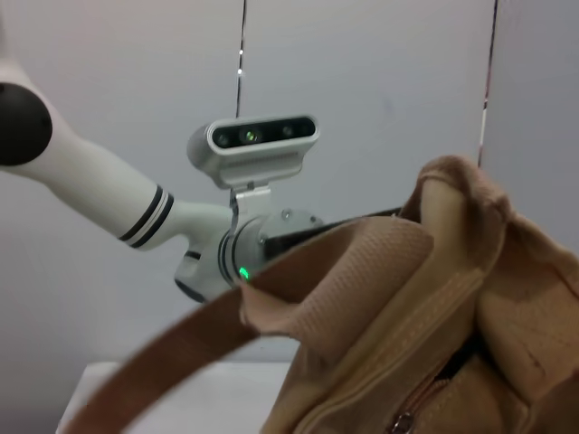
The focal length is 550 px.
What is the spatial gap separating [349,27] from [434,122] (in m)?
0.194

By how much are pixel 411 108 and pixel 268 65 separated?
22.9cm

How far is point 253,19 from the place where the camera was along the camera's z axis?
783 millimetres

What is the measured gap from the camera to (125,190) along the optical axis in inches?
17.57

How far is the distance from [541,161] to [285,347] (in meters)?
0.436

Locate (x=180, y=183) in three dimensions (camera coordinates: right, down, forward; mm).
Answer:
(-164, -49, 778)

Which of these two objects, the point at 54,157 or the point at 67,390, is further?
the point at 67,390

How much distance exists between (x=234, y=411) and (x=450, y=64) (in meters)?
0.593

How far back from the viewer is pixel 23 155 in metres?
0.398

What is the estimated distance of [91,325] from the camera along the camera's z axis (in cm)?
74.8

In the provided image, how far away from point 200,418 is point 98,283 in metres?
0.246

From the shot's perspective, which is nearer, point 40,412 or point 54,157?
point 54,157

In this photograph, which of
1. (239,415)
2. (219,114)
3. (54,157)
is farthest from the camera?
(219,114)

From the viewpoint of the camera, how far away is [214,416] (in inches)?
24.67

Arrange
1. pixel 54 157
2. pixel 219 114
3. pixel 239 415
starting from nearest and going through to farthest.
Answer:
pixel 54 157, pixel 239 415, pixel 219 114

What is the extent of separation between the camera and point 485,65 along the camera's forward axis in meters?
0.860

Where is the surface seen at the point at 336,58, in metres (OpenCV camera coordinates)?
(0.060, -0.237, 0.813)

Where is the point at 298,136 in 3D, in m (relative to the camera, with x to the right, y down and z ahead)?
(0.002, -0.055, 0.367)

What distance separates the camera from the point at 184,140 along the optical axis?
0.774m

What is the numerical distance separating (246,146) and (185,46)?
1.545 ft

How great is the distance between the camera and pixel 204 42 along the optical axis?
0.769 meters

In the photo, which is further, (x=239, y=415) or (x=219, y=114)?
(x=219, y=114)

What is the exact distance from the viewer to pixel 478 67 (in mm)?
858
